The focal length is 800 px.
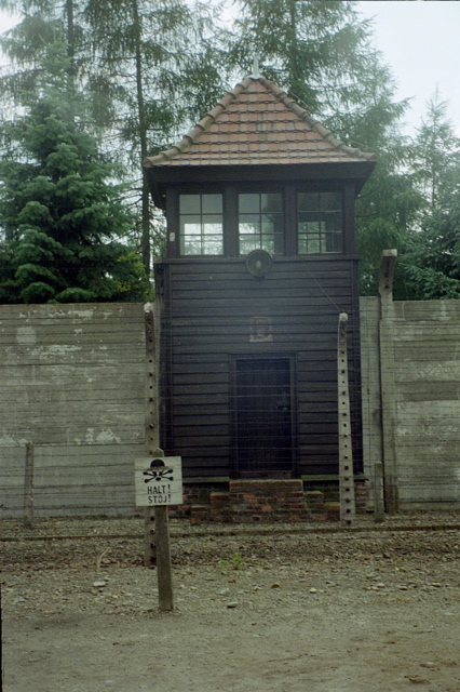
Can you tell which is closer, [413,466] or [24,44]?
[413,466]

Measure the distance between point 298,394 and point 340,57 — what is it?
868cm

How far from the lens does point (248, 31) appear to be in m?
18.5

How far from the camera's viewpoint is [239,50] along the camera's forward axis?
19.4 meters

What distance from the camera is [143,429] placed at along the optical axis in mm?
11094

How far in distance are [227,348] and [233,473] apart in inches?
69.6

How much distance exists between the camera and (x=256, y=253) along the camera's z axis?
37.1ft

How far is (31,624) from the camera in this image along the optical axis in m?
6.19

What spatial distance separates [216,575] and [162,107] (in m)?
15.1

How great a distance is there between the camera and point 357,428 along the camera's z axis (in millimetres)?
11281

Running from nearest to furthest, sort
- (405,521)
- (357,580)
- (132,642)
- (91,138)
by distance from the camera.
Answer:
(132,642) → (357,580) → (405,521) → (91,138)

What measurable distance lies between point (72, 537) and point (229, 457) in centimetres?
276

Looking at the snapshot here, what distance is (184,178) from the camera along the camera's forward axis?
37.9 ft

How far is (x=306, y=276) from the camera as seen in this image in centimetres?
1149

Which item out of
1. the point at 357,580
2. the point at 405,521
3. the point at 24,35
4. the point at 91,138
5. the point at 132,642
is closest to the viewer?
the point at 132,642

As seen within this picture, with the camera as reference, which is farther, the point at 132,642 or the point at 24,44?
the point at 24,44

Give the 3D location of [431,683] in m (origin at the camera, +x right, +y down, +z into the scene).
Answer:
(1.19, 1.99, 4.71)

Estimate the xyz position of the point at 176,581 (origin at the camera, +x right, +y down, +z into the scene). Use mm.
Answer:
(-500, 2195, 7445)

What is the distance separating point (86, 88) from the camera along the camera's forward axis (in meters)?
19.3

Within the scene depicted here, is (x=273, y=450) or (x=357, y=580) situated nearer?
(x=357, y=580)

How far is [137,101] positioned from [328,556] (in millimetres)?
15055

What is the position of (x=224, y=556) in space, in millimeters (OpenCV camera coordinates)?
(-63, 2214, 8398)

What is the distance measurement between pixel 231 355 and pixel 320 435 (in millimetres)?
1700
